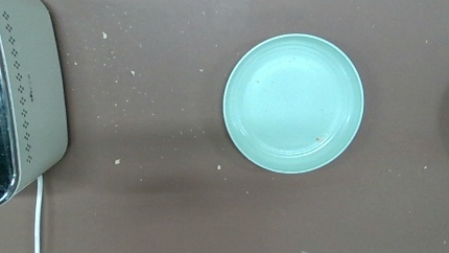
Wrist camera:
Give your best guess for how wide the pale green plate at (293, 102) is. Give it in cm.
Answer:
19.8 cm
Tell me the distance from the viewpoint to the pale green plate at (293, 102). Give it in cm.
Answer:
58.6 cm
